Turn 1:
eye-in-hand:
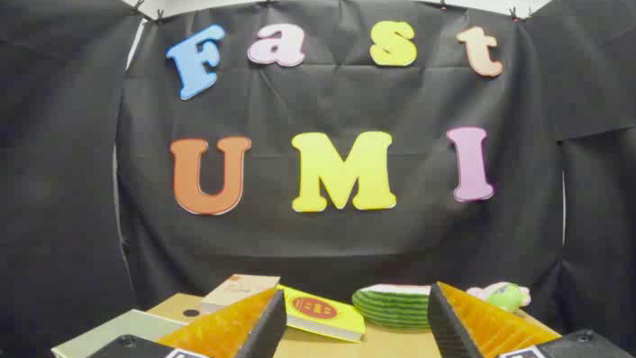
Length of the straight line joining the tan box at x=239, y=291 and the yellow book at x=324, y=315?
Approximately 25.4 cm.
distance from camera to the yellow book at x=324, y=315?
Approximately 69.5 cm.
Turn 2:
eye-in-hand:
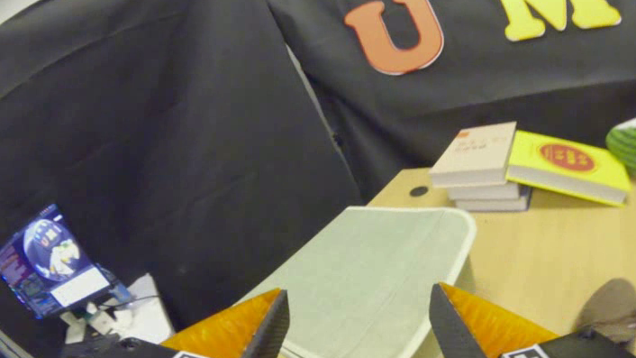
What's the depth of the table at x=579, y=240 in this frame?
Approximately 34.4 cm.
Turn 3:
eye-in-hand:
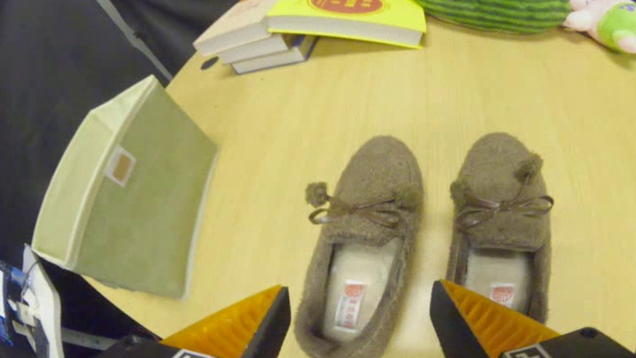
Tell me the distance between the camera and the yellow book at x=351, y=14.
Approximately 41.7 cm.
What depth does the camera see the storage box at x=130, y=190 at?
Approximately 28.7 cm.
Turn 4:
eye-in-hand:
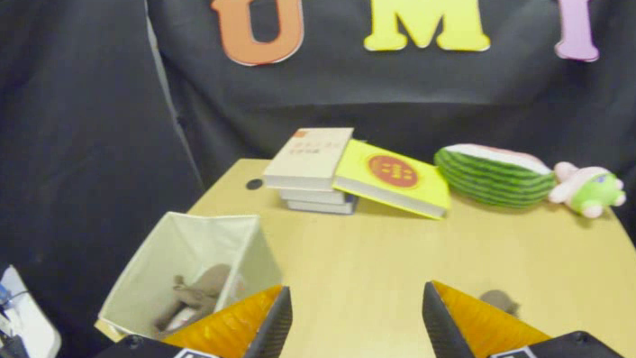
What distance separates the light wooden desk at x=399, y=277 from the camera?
Approximately 50.4 cm.
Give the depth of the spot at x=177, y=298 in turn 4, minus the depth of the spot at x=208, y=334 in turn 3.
38.9 cm.
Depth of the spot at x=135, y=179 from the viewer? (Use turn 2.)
Approximately 92.6 cm.
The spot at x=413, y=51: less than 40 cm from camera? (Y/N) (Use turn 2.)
N.
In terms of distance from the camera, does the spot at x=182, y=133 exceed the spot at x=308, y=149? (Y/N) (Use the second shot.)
N.
